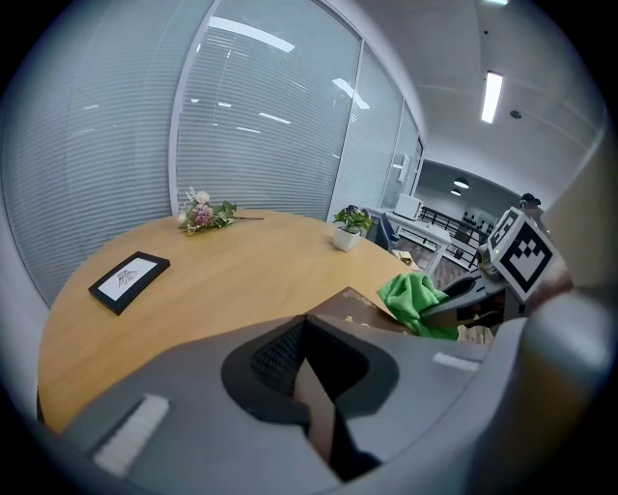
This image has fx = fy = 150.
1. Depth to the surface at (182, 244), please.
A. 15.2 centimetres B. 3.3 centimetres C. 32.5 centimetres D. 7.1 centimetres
C.
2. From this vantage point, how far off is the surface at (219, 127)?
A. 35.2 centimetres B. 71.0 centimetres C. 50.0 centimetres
C.
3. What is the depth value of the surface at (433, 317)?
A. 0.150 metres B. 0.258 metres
A.
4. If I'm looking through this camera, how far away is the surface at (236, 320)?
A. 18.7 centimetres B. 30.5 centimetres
A.
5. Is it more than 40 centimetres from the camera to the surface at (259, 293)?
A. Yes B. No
B.
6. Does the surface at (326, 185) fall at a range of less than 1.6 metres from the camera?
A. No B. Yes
B.
